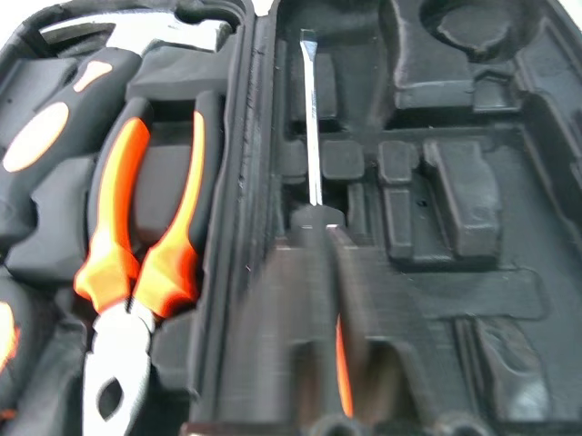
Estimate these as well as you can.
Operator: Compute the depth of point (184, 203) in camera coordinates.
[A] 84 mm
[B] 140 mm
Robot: [B] 140 mm
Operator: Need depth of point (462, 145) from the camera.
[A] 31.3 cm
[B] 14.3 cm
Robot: [B] 14.3 cm
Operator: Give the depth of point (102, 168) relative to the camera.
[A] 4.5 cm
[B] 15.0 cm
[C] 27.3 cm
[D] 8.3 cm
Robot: [B] 15.0 cm
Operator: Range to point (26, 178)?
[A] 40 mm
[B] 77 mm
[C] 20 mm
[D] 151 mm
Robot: [D] 151 mm
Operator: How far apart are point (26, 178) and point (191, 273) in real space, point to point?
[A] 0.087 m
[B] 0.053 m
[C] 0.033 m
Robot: [A] 0.087 m
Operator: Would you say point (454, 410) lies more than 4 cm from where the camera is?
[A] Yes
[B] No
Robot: [A] Yes
